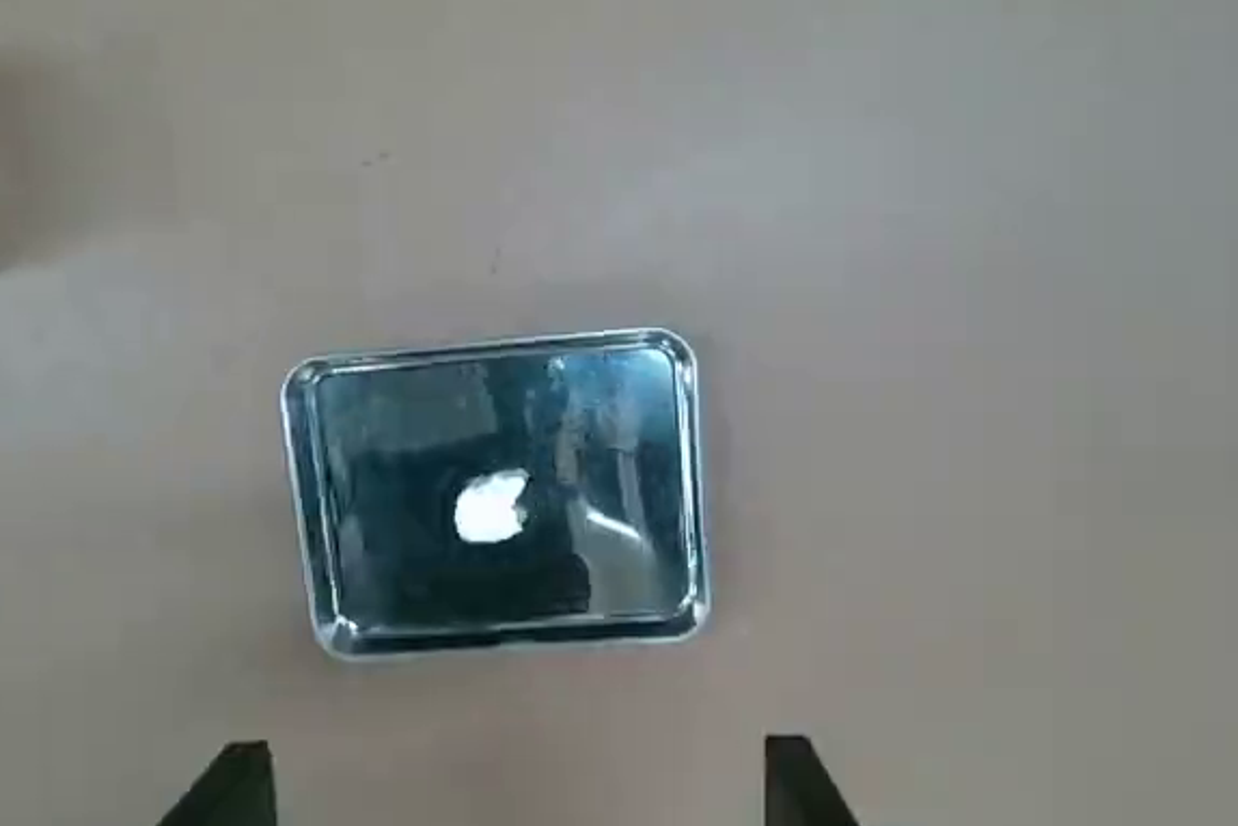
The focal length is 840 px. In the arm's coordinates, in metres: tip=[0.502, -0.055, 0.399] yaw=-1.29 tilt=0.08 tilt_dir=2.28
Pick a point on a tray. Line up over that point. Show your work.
Tray: at (497, 490)
Spot straight below the gripper: (603, 445)
Offset right in the image: about -0.070 m
Offset up in the image: about -0.030 m
Image right, in the arm's axes = (cos(yaw), sin(yaw)) = (cos(-1.29), sin(-1.29)) = (0.277, -0.961)
Image up, in the arm's axes = (-sin(yaw), cos(yaw)) = (0.961, 0.277)
Move = offset right * image right + offset up * image up = -0.070 * (0.277, -0.961) + (-0.030) * (0.961, 0.277) = (-0.048, 0.059) m
New position = tip + move = (0.502, -0.055) + (-0.048, 0.059) = (0.454, 0.004) m
Distance to move = sqrt((-0.048)^2 + 0.059^2) = 0.076 m
Lined up before the move (within 0.02 m)? 0.076 >= 0.02, so no
